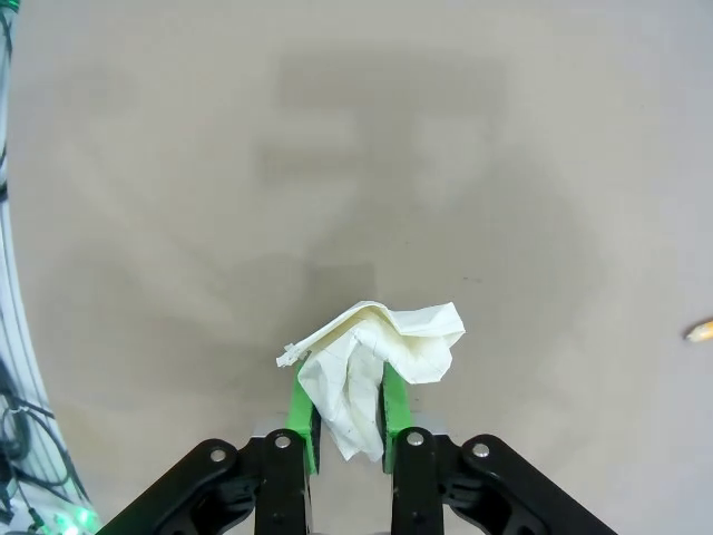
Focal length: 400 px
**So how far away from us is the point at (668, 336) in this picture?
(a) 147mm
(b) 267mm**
(a)

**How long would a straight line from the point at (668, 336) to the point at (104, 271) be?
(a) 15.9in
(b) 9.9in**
(b)

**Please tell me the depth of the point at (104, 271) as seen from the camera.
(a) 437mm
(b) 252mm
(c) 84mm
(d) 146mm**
(d)

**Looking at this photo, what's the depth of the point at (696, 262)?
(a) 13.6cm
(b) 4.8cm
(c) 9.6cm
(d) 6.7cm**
(a)

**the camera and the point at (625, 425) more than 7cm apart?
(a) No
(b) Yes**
(b)

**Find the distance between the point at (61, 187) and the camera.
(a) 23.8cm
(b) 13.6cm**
(b)

